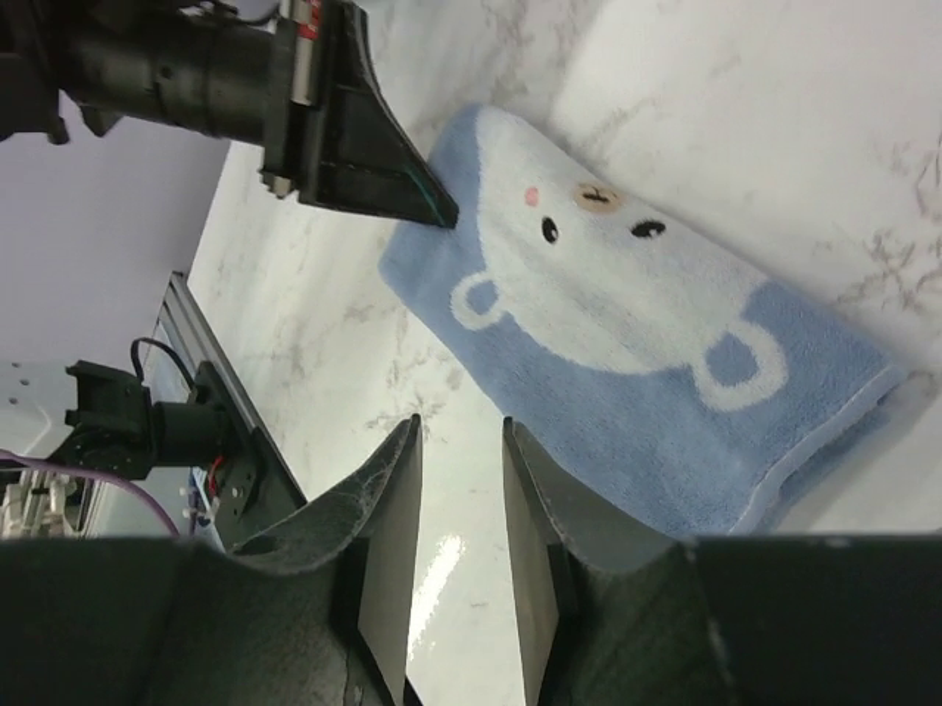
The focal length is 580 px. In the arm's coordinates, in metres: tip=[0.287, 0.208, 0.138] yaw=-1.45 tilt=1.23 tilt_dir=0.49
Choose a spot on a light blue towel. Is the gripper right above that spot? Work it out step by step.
Light blue towel: at (674, 375)
Spot straight below the gripper: (670, 448)
Error right in the image ≈ 0.004 m
Error up in the image ≈ 0.029 m
Image right, in the arm's axes = (cos(yaw), sin(yaw)) = (cos(-1.45), sin(-1.45)) = (0.121, -0.993)
Image up, in the arm's axes = (-sin(yaw), cos(yaw)) = (0.993, 0.121)
Move = error right * image right + error up * image up = 0.004 * (0.121, -0.993) + 0.029 * (0.993, 0.121) = (0.029, 0.000) m
New position = tip + move = (0.287, 0.208) + (0.029, 0.000) = (0.316, 0.208) m
Distance to move = sqrt(0.029^2 + 0.000^2) = 0.029 m
Lined up (within 0.02 m)? 0.029 >= 0.02, so no
